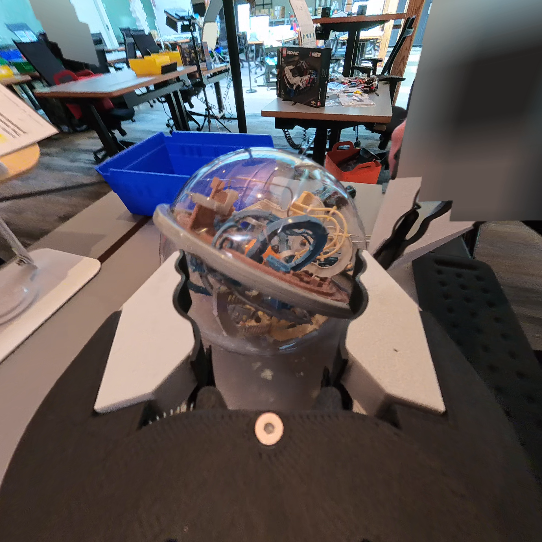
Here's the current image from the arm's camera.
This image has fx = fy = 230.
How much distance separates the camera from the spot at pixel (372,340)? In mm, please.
Around 73 mm

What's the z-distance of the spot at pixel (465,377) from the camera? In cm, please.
Around 6.3 cm

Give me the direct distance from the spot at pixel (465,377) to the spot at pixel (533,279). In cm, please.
Around 184.0 cm

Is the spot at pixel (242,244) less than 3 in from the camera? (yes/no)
No

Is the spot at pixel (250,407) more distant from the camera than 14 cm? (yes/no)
Yes

